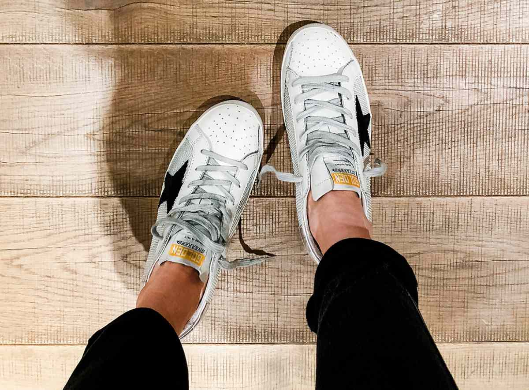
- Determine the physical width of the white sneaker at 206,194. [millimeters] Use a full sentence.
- Edge to edge, the white sneaker at 206,194 spans 89 millimetres.
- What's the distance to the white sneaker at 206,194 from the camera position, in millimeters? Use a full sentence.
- The white sneaker at 206,194 lies at roughly 546 millimetres from the camera.
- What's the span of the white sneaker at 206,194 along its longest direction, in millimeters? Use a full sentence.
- The object referred to as the white sneaker at 206,194 is roughly 260 millimetres long.
